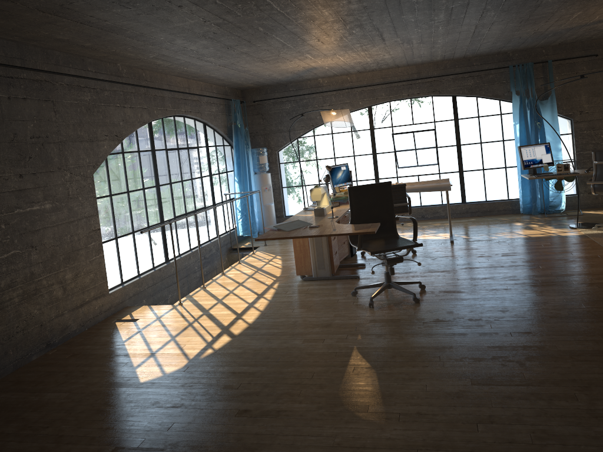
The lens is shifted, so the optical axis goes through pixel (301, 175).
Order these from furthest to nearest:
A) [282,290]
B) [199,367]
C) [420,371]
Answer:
[282,290], [199,367], [420,371]

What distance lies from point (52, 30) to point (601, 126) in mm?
7449

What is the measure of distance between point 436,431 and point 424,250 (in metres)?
3.95

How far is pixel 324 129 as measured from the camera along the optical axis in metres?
25.1

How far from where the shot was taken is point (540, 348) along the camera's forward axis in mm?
3286

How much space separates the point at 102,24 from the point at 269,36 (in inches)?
64.4

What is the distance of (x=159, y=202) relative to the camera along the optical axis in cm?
622

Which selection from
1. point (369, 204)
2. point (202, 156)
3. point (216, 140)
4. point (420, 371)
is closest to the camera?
point (420, 371)

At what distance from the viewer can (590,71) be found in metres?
7.75

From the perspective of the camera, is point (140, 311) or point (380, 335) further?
point (140, 311)

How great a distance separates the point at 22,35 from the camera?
157 inches

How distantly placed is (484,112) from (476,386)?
59.1 feet

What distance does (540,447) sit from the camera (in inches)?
90.2

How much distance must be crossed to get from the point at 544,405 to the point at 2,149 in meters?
3.99

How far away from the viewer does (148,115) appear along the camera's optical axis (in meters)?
6.06

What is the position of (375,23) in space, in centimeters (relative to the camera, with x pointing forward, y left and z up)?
(497, -71, 145)

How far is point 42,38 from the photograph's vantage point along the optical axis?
164 inches

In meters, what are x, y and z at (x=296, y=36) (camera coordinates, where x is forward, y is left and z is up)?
(5.14, 0.05, 1.38)

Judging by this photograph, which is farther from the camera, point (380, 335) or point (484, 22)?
point (484, 22)

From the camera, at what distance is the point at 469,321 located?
12.7 ft

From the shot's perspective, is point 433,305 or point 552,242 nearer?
point 433,305

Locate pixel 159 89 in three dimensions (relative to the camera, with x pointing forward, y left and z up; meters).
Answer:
(6.07, 1.65, 1.01)

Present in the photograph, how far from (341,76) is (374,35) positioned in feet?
10.3
